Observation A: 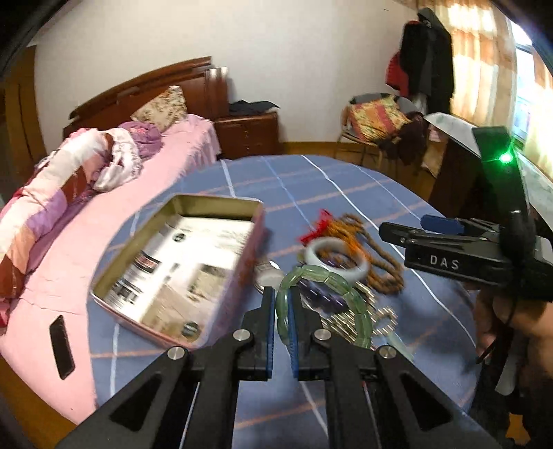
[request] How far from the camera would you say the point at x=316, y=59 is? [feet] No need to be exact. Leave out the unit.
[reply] 5
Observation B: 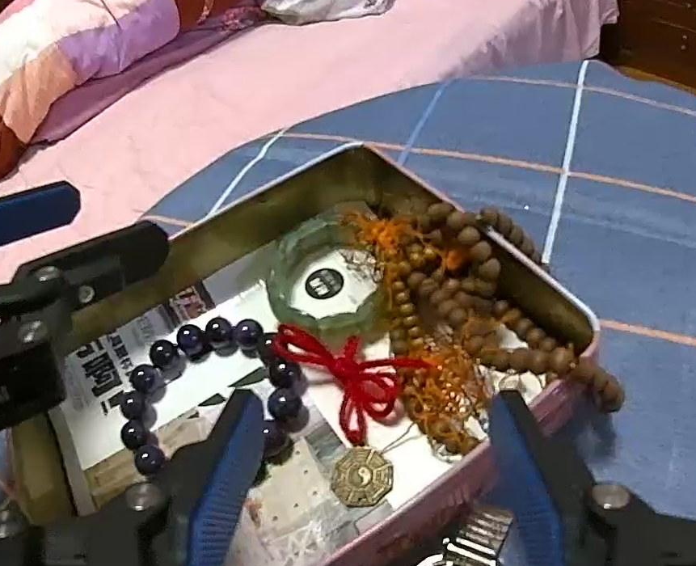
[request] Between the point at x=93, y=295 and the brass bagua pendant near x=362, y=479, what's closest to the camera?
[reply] point at x=93, y=295
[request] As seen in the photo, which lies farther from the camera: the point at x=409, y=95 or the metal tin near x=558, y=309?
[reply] point at x=409, y=95
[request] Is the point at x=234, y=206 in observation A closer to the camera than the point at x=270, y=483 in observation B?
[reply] no
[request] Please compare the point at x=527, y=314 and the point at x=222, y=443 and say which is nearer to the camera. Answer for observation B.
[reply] point at x=222, y=443
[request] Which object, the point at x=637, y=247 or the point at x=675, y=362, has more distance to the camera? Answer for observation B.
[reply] point at x=637, y=247
